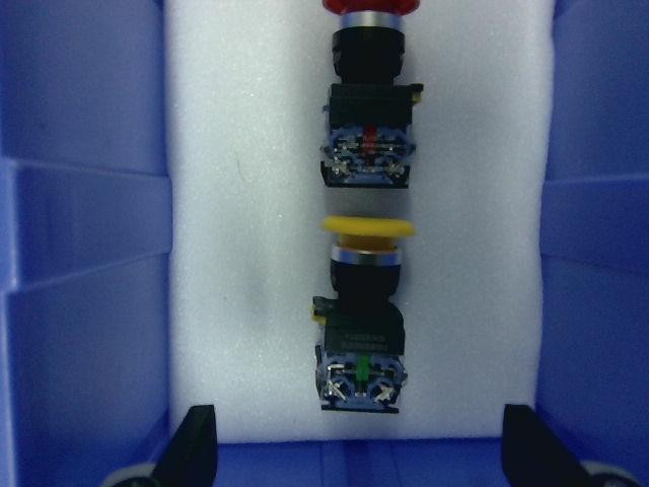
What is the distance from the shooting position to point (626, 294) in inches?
6.30

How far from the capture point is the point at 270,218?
0.212 m

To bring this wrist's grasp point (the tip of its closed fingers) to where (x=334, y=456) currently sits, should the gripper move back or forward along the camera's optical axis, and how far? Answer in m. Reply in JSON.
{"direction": "forward", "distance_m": 0.052}

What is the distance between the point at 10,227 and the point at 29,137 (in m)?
0.024

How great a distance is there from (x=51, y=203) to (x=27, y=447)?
2.40 inches

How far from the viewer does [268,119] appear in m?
0.208

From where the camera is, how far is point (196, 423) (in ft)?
0.431

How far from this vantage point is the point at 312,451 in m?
0.215

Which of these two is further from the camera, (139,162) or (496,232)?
(496,232)

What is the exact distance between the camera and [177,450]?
0.118 m

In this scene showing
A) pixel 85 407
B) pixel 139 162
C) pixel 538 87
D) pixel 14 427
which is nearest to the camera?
pixel 14 427

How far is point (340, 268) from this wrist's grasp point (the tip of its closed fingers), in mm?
57

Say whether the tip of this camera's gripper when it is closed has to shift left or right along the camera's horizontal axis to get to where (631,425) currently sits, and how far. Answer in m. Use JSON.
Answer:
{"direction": "right", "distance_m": 0.090}

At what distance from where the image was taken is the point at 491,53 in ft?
0.682

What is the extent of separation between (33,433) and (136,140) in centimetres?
10.6

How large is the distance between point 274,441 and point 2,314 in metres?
0.144

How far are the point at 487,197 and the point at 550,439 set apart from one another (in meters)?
0.117

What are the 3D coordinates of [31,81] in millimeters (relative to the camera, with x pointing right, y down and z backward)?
(-73, -40, -115)

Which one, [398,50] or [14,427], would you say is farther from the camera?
[398,50]

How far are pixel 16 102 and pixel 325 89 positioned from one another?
0.127 meters

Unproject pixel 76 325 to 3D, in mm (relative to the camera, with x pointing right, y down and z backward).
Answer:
(-72, 23, -136)

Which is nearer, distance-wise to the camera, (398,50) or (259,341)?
(398,50)

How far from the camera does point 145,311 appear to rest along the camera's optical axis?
0.186 meters

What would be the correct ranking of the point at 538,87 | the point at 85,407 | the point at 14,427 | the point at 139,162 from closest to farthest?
1. the point at 14,427
2. the point at 85,407
3. the point at 139,162
4. the point at 538,87

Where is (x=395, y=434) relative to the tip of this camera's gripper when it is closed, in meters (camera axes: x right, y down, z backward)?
(0.020, 0.031, -0.060)

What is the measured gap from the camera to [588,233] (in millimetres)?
179

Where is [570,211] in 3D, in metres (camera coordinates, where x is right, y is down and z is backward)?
(0.099, -0.014, -0.191)
